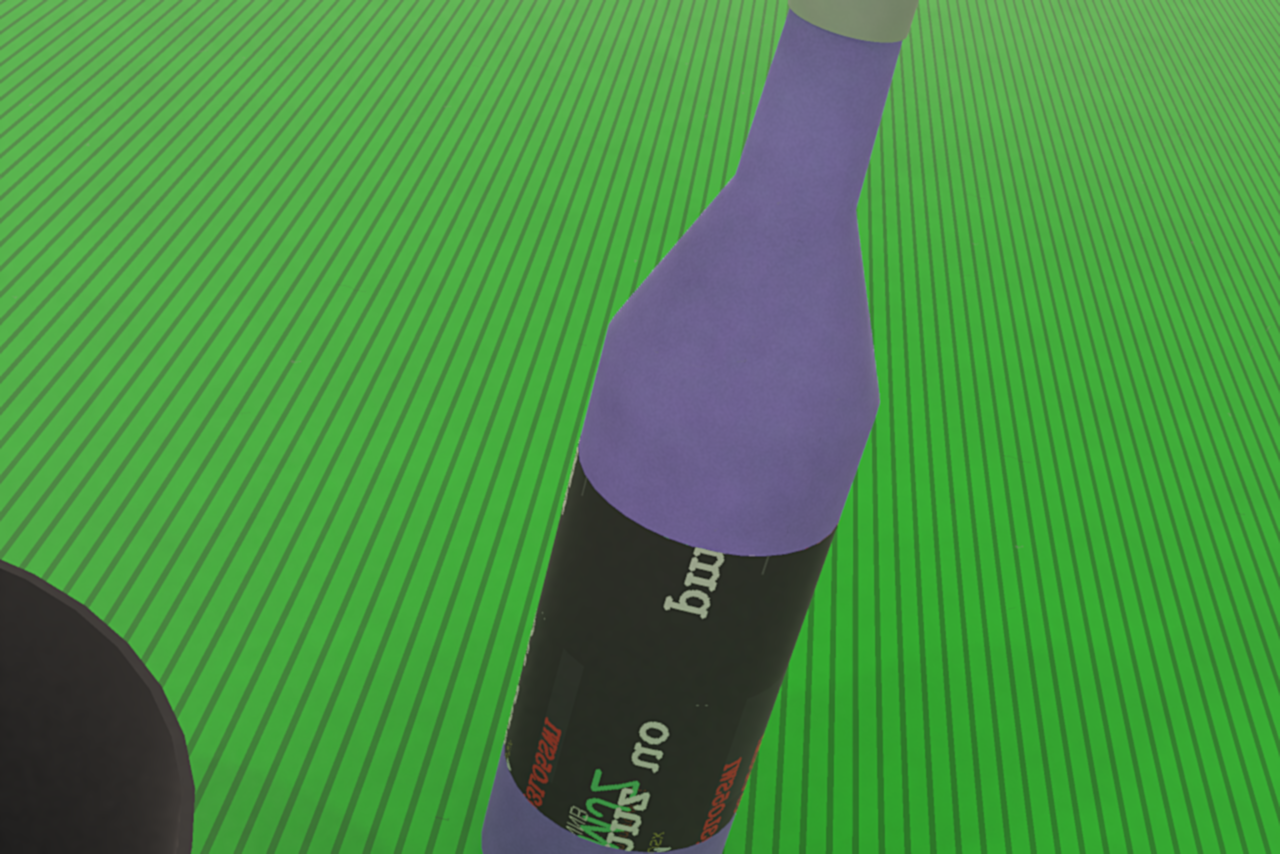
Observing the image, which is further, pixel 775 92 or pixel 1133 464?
pixel 1133 464

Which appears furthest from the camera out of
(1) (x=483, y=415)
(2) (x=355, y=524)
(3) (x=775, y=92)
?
(1) (x=483, y=415)

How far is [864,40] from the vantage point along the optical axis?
0.409 m

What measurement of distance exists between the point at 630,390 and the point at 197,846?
0.206 metres

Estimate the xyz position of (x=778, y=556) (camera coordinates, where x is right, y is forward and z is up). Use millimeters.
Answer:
(37, 462, -34)

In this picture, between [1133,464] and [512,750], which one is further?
[1133,464]

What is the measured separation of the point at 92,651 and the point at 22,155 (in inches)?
20.44

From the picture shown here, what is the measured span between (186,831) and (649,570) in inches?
5.50

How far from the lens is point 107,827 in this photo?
1.471 feet

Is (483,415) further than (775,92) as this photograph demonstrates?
Yes

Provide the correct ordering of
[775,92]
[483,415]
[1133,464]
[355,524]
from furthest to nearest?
[1133,464] > [483,415] > [355,524] > [775,92]

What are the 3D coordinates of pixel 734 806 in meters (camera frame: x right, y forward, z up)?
(0.029, 0.528, -0.115)

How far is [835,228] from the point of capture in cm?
43.4

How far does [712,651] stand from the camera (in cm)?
47.4

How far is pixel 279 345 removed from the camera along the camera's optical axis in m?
0.783

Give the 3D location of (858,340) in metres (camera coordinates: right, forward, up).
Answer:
(0.056, 0.448, 0.022)

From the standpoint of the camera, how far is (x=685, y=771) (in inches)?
19.59

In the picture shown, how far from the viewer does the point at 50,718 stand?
45.3cm

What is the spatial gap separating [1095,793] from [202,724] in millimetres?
324

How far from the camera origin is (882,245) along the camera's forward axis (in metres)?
1.035

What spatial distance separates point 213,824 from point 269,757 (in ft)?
0.114

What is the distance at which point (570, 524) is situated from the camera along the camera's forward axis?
48.3 cm

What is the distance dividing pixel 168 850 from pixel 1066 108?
109.0 cm
